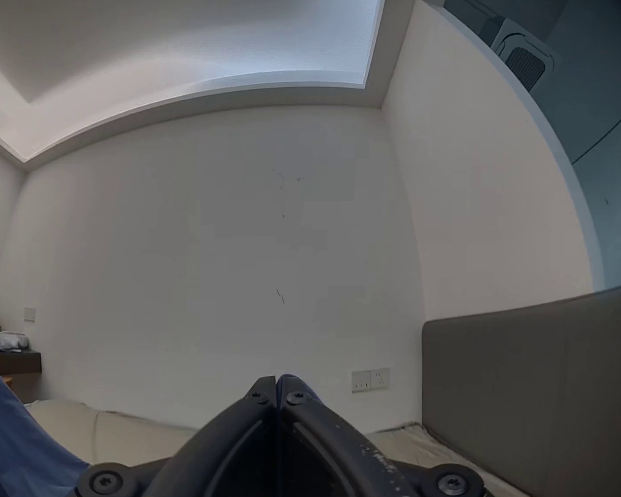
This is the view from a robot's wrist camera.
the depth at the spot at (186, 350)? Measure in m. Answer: I'd estimate 0.982 m.
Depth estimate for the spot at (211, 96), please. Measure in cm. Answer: About 131.8 cm from the camera.
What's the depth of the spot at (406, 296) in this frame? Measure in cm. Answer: 112.3 cm or so.
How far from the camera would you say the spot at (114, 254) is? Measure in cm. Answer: Approximately 109.9 cm.
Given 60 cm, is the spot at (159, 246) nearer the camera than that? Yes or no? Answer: no
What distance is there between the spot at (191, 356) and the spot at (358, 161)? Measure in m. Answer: Around 1.330 m.
